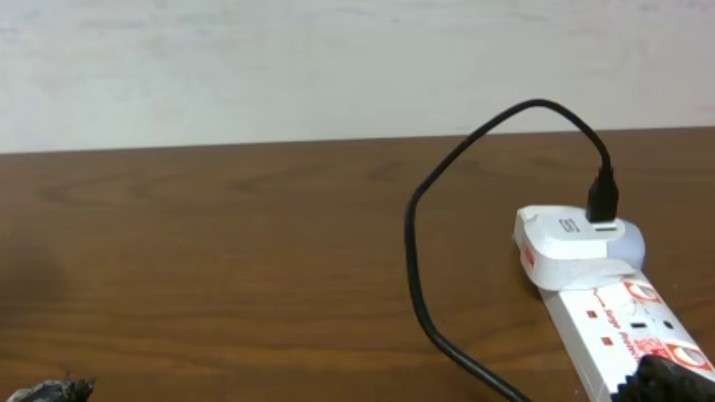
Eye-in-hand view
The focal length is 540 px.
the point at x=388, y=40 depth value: 558 mm.
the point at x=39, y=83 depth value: 587 mm.
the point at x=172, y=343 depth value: 340 mm.
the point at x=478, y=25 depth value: 550 mm.
